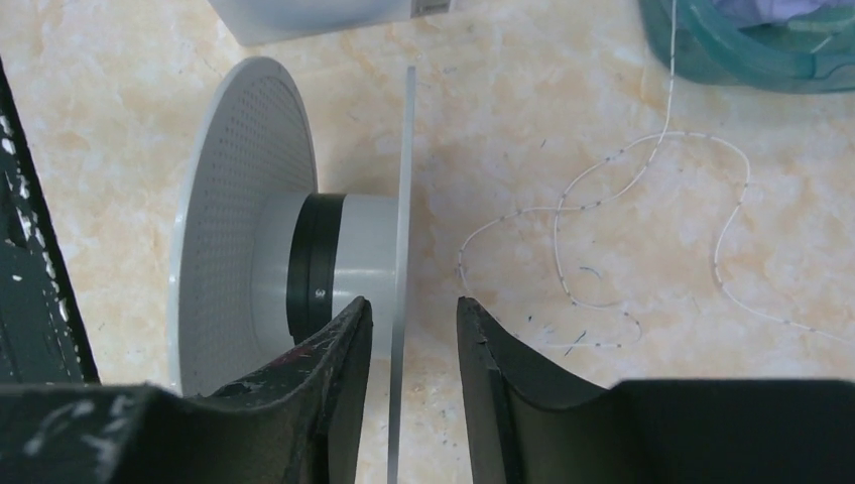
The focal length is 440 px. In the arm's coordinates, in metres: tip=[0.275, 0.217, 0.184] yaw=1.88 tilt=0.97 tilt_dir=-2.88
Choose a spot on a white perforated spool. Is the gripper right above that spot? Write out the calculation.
White perforated spool: pixel (253, 155)
Where the gripper would land: (401, 295)
Error right in the picture: about -0.064 m
Error up in the picture: about 0.058 m
Picture right, in the arm's axes = (cos(yaw), sin(yaw)) = (cos(1.88), sin(1.88)) = (-0.304, 0.953)
Picture up, in the arm's axes = (-sin(yaw), cos(yaw)) = (-0.953, -0.304)
Move = error right * picture right + error up * picture up = -0.064 * (-0.304, 0.953) + 0.058 * (-0.953, -0.304) = (-0.036, -0.079) m
New position = tip + move = (0.275, 0.217) + (-0.036, -0.079) = (0.239, 0.138) m
Distance to move = sqrt((-0.036)^2 + (-0.079)^2) = 0.087 m
Lined up (within 0.02 m)? 0.087 >= 0.02, so no
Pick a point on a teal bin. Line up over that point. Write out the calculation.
Teal bin: pixel (794, 55)
Where the gripper would land: (401, 295)
Error right in the picture: about 0.233 m
Error up in the picture: about 0.146 m
Picture right, in the arm's axes = (cos(yaw), sin(yaw)) = (cos(1.88), sin(1.88)) = (-0.304, 0.953)
Picture up, in the arm's axes = (-sin(yaw), cos(yaw)) = (-0.953, -0.304)
Move = error right * picture right + error up * picture up = 0.233 * (-0.304, 0.953) + 0.146 * (-0.953, -0.304) = (-0.210, 0.178) m
New position = tip + move = (0.275, 0.217) + (-0.210, 0.178) = (0.065, 0.395) m
Distance to move = sqrt((-0.210)^2 + 0.178^2) = 0.275 m
Lined up to begin with (within 0.02 m)? 0.275 >= 0.02, so no
